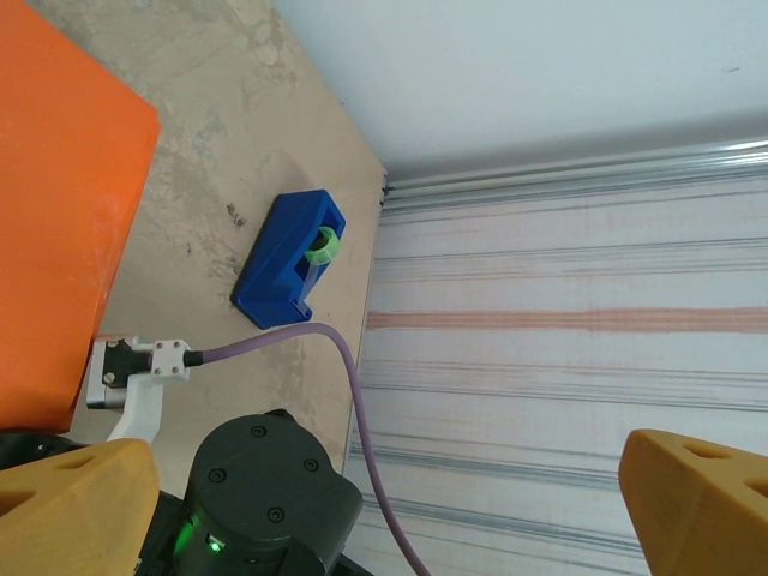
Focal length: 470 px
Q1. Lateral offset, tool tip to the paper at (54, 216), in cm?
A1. My estimate is 17.2 centimeters left.

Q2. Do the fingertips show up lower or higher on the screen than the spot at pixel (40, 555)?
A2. The fingertips are higher in the shot.

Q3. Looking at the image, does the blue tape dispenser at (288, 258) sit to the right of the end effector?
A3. No.

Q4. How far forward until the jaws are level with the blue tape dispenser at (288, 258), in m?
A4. Close to 0.373 meters.

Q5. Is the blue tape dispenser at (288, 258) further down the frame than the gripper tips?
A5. No.

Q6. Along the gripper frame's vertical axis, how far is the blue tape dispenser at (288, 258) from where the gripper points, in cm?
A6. It's 11.4 centimeters down.

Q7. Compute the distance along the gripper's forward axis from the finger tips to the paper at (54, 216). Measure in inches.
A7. Looks like 6.4 inches.

